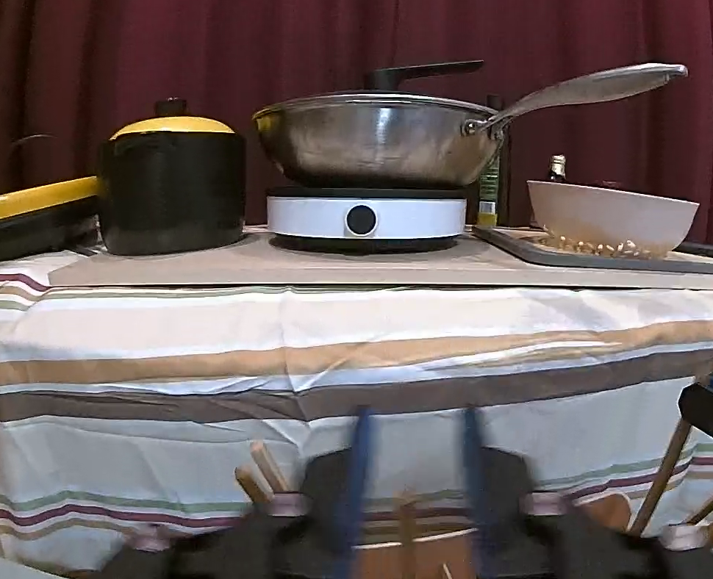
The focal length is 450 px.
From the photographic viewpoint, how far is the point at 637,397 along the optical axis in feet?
1.207

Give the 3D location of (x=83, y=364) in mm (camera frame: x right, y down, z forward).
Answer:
(-255, 65, 360)

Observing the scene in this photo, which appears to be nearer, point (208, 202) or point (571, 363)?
point (571, 363)

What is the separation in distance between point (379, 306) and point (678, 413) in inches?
13.19

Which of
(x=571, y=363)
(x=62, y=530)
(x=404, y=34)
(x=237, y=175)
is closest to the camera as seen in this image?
(x=571, y=363)

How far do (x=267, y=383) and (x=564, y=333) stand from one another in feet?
0.849

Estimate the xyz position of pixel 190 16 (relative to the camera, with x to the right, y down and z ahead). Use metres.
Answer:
(-0.356, -0.554, 0.763)

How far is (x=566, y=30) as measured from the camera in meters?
0.762

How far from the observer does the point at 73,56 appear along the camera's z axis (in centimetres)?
73.6

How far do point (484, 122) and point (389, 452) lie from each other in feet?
1.108

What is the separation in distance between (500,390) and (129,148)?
0.481m

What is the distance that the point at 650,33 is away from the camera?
2.407ft

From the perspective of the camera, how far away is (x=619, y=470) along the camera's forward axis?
15.30 inches

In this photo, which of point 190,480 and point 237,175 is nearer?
point 190,480

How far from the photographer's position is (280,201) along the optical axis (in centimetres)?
50.7

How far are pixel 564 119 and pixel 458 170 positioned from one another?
509 millimetres

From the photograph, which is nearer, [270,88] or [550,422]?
[550,422]

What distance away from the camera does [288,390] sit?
362 mm

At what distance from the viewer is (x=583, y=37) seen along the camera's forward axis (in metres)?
0.750

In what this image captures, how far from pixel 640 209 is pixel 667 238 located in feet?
0.201

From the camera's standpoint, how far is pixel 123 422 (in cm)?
37.2

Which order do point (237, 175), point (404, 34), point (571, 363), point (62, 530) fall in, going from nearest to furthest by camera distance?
point (571, 363), point (62, 530), point (237, 175), point (404, 34)

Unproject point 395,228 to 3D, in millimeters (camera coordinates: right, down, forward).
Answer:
(40, -63, 463)
